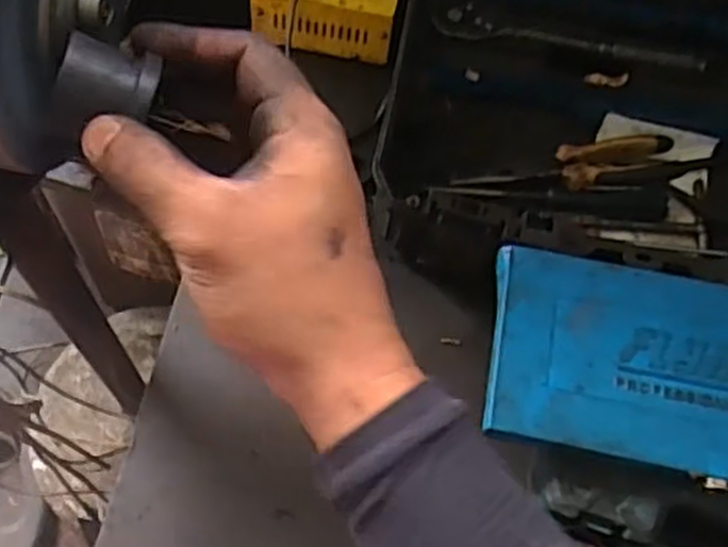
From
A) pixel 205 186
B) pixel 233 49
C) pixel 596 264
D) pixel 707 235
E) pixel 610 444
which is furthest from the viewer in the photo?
pixel 707 235

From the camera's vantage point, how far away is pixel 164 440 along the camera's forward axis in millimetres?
654

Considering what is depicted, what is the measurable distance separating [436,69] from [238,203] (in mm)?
548

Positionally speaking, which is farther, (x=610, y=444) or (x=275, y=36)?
(x=275, y=36)

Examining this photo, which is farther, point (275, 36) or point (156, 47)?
point (275, 36)

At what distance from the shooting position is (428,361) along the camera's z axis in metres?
0.70

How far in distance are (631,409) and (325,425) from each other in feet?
1.21

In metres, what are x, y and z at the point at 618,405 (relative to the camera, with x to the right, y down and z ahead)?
(0.181, 0.095, 0.607)

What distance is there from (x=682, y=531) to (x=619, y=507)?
0.05m

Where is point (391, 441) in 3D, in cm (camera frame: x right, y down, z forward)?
(0.9, 5.9, 29.1)

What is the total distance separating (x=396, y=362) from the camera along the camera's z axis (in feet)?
0.99

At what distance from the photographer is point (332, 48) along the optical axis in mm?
806

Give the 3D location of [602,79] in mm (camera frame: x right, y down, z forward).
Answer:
(216, -177, 774)

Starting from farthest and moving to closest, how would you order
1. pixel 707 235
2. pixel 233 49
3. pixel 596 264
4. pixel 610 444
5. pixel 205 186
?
pixel 707 235 > pixel 596 264 > pixel 610 444 > pixel 233 49 > pixel 205 186

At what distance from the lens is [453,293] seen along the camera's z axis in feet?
2.29

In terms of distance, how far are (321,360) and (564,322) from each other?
1.225ft

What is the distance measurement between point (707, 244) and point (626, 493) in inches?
10.29

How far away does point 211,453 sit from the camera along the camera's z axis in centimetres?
64.7

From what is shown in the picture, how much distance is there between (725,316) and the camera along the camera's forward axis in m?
0.64

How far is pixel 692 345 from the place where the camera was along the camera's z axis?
2.054 feet

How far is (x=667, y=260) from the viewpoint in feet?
2.19

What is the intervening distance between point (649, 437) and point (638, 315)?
0.09 m

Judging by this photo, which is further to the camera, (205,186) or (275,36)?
(275,36)
